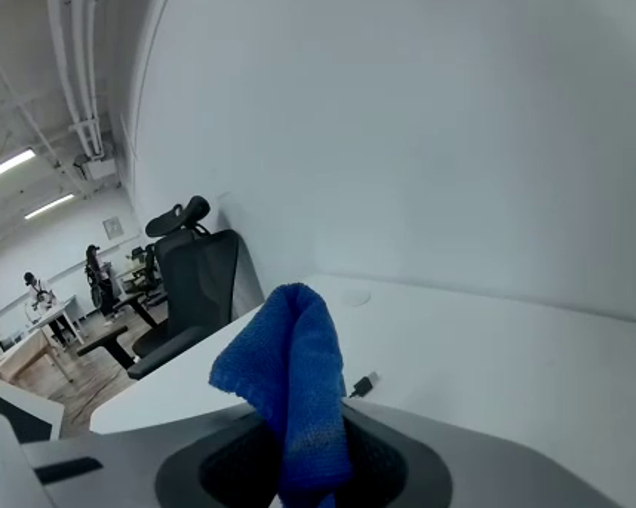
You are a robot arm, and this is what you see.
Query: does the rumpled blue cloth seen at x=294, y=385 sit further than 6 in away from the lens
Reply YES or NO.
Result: NO
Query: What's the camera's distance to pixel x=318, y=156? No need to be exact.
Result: 46 cm
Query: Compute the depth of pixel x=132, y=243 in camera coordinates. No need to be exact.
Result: 339 cm
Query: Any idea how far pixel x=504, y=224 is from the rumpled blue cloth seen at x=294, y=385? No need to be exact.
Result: 34 cm
